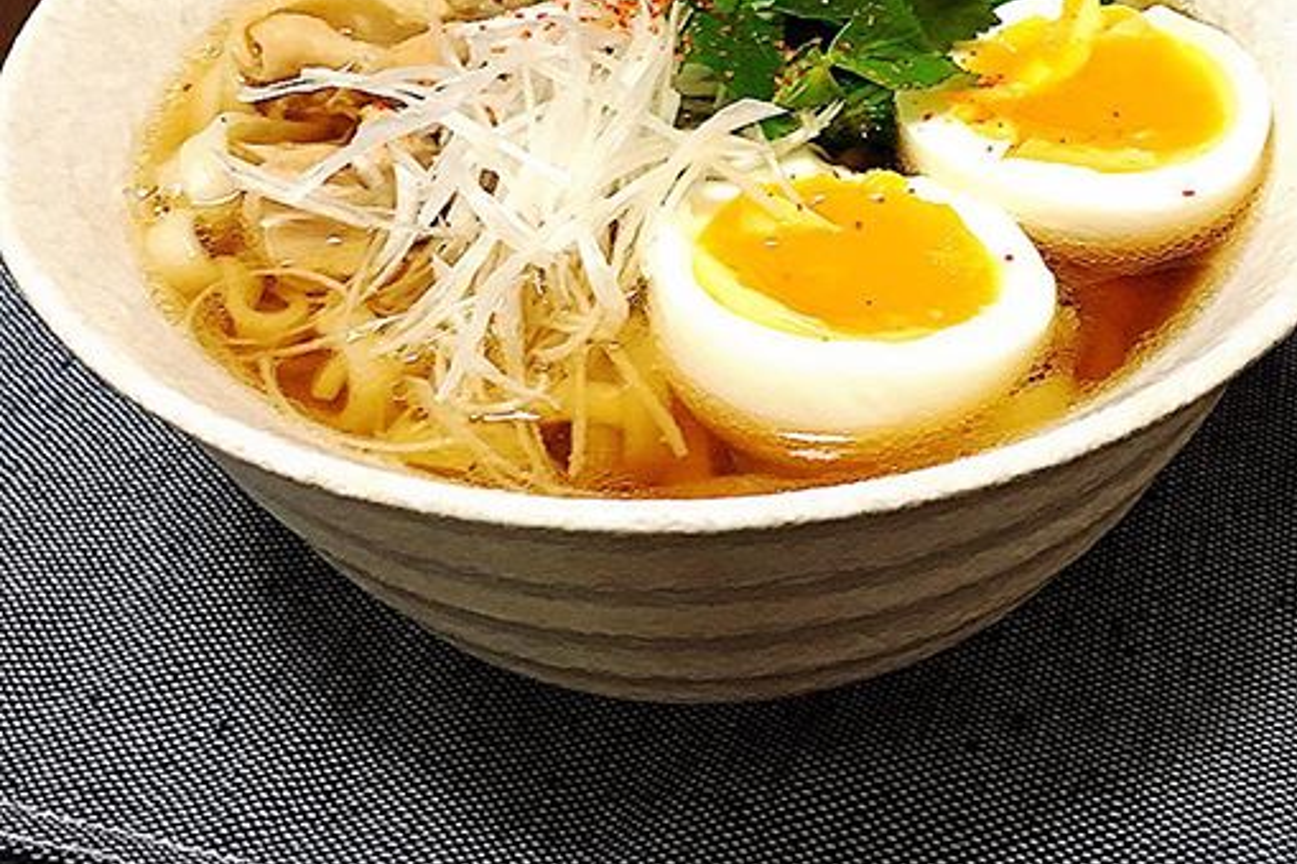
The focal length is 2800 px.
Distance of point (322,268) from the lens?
39.3 centimetres.
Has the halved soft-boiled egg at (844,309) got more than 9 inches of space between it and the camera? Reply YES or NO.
YES.
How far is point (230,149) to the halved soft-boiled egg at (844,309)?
9.4 centimetres.
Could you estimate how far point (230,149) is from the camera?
39.7 centimetres.
